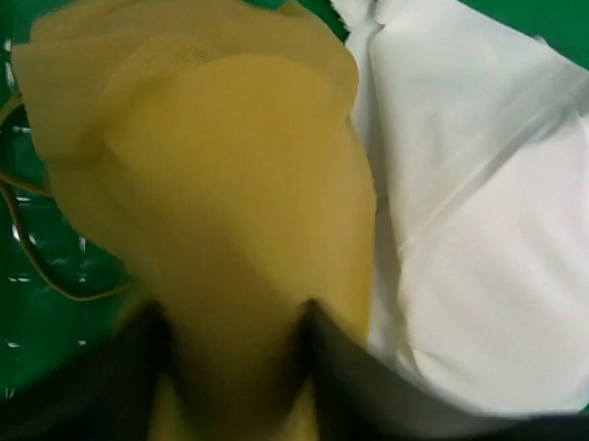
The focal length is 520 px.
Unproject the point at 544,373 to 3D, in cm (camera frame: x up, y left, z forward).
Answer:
(-5.7, -9.3, 19.7)

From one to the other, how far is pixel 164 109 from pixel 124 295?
100mm

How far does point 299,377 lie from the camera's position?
0.425 feet

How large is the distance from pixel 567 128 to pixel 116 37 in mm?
153

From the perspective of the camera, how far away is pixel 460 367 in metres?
0.197

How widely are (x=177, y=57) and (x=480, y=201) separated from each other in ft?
0.384

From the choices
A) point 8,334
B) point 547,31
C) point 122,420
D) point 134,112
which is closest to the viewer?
point 122,420

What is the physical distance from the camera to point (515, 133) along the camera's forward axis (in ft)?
0.614

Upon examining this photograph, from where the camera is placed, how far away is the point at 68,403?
7.4 cm

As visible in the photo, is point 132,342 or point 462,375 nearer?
point 132,342

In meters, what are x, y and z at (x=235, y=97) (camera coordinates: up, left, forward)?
(0.028, 0.013, 0.118)

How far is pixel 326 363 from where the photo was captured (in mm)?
97

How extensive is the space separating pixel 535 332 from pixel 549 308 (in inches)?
0.40

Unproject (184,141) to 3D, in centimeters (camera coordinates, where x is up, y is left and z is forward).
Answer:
(1.7, 2.4, 11.3)

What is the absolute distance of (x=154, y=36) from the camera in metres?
0.120

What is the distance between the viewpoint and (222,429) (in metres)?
0.128

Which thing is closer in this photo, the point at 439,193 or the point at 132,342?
the point at 132,342

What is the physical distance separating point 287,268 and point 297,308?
0.034 feet

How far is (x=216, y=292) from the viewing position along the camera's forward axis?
0.118 metres

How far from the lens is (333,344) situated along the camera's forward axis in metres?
0.106

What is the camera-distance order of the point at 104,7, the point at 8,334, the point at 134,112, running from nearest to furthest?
the point at 134,112 < the point at 104,7 < the point at 8,334

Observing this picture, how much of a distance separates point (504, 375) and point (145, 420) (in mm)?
144

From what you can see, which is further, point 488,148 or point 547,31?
point 547,31
